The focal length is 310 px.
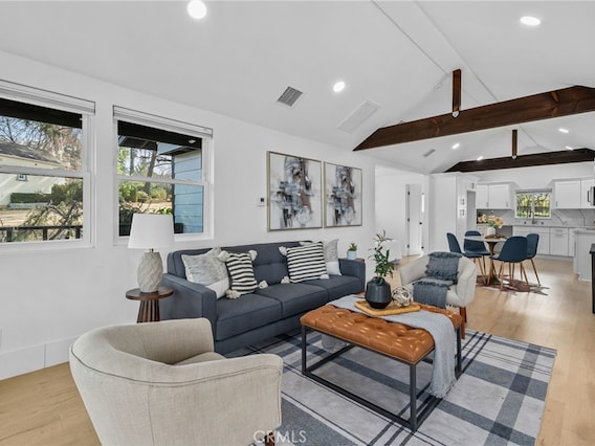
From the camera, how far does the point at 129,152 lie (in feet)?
10.2

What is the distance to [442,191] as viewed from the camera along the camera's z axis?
791cm

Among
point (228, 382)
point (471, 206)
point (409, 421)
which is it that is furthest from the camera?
point (471, 206)

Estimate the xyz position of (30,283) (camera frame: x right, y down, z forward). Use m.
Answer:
(-2.06, 0.47, 2.52)

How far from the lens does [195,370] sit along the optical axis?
1151mm

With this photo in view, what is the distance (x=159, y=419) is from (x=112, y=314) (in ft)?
7.20

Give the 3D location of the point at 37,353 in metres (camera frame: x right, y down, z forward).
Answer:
(-2.04, 1.02, 2.55)

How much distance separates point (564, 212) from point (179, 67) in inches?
377

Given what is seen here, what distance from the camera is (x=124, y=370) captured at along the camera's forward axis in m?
1.08

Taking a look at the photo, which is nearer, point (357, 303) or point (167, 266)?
point (357, 303)

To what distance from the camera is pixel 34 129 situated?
8.62 feet

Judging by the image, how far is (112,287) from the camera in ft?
9.51

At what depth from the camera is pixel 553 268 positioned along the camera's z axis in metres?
6.63

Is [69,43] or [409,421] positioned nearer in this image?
[409,421]

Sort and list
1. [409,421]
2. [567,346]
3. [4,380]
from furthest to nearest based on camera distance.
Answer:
[567,346] > [4,380] > [409,421]

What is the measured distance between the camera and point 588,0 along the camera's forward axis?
181 cm

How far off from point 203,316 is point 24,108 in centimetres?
219

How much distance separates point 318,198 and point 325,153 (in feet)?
2.43

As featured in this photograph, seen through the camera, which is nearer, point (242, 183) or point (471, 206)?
point (242, 183)

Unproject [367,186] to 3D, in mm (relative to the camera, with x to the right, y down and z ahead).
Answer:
(1312, -676, 5789)

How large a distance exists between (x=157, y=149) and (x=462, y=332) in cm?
359

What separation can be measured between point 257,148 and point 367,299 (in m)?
2.47

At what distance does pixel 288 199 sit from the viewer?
4.38m
